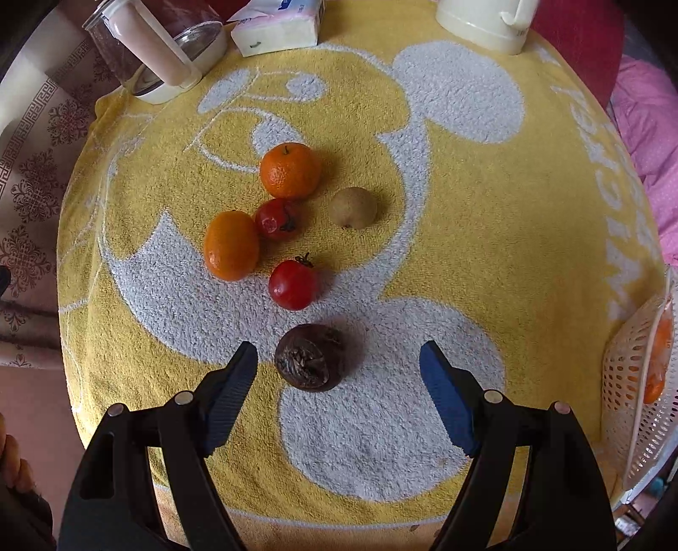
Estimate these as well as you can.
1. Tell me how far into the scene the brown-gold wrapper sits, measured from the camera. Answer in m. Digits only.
No brown-gold wrapper in this image
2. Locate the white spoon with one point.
Not in view
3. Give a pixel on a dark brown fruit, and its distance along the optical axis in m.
(311, 358), 0.135m
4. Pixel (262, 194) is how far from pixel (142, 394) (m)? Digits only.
0.204
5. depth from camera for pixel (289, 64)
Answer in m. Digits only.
0.197
